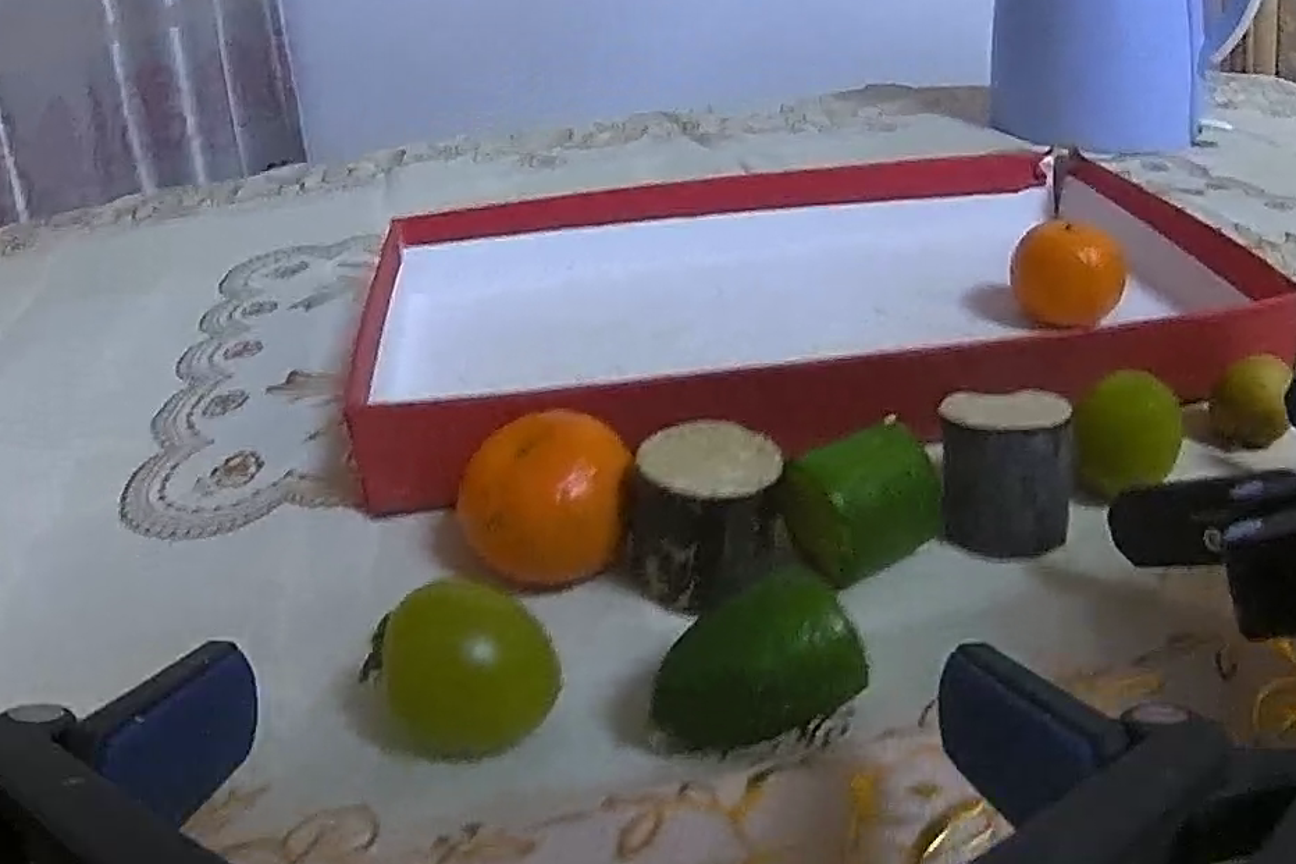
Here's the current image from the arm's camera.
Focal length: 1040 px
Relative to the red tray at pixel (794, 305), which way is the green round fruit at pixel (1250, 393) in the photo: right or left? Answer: right
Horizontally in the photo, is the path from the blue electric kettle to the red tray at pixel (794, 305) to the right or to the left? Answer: left
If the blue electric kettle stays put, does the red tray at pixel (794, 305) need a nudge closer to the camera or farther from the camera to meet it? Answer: farther
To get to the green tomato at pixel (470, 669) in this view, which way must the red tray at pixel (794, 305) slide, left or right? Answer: left
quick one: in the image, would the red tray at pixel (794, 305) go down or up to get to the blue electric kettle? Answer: up
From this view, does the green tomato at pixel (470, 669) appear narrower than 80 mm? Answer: Yes
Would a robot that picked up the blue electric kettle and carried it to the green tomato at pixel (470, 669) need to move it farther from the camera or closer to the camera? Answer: closer
